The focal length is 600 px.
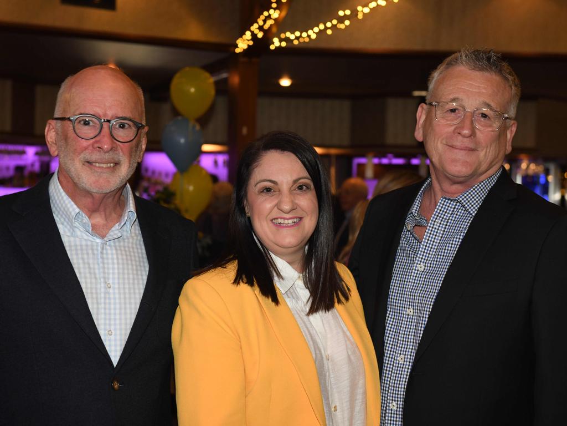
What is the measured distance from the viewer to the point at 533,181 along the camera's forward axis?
11992 mm

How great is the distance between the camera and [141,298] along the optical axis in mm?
2107

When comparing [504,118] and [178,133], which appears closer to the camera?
[504,118]

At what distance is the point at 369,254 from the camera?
2514 millimetres

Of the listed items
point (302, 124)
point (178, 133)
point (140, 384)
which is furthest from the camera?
point (302, 124)

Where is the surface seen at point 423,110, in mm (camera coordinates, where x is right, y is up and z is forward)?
(563, 412, 2414)

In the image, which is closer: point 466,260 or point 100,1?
point 466,260

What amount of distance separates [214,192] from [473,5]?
4.09 metres

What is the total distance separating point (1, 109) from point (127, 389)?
30.9 ft

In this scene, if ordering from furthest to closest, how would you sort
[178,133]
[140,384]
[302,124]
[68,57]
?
[302,124], [68,57], [178,133], [140,384]

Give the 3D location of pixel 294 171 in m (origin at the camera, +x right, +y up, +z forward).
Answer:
(0.04, 0.14, 2.05)

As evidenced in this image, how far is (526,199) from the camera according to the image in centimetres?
214

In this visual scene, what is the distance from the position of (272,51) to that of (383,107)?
3949mm

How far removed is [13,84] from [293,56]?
5147 mm

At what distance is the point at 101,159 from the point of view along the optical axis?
2.11 metres

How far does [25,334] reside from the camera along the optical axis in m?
1.91

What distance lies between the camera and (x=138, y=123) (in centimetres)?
223

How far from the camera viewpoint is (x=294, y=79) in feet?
32.5

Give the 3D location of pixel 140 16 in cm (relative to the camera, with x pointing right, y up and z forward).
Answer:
(-166, 228, 696)

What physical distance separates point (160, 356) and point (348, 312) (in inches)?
27.3

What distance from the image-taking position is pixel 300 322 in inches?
80.3

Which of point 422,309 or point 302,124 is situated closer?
point 422,309

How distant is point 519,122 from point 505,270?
33.5 feet
